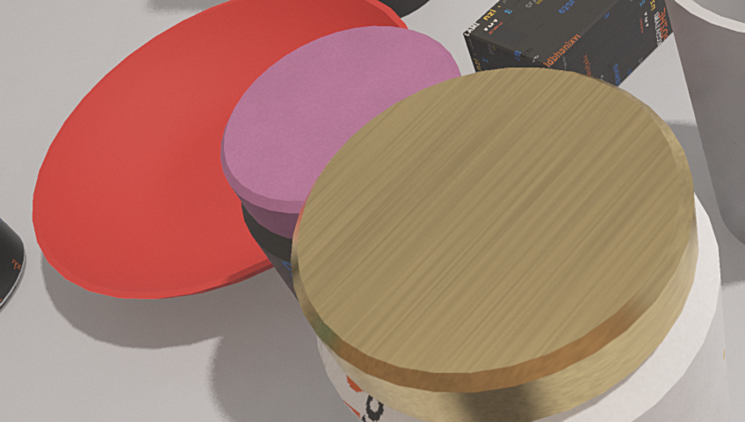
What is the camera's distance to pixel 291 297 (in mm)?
335

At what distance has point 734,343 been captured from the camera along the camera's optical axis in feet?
0.866

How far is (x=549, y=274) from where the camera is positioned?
125 millimetres

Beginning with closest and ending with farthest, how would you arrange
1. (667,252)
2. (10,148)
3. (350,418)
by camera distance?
(667,252) → (350,418) → (10,148)

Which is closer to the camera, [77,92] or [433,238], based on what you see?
[433,238]

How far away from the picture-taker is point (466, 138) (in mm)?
149

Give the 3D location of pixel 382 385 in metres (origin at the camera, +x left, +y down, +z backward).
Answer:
(-0.002, 0.026, -0.128)

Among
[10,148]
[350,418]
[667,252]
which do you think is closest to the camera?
[667,252]

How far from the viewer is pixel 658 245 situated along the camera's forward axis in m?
0.122

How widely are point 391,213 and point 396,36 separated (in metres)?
0.093

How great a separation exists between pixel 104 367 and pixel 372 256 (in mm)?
239

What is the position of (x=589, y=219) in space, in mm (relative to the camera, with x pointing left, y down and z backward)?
(-33, 1, -129)

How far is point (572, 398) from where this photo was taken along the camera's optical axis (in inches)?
4.86

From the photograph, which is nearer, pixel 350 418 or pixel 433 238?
pixel 433 238

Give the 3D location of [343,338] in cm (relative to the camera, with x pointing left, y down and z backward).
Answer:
(0.4, 1.9, -13.1)

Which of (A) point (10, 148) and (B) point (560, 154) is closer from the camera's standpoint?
(B) point (560, 154)

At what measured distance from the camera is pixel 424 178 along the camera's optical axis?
146 millimetres

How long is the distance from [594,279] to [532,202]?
0.018 m

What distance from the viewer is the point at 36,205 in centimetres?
37.0

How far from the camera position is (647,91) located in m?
0.341

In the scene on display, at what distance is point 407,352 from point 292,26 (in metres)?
0.314

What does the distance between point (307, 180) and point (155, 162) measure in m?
0.226

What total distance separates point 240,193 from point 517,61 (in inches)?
6.07
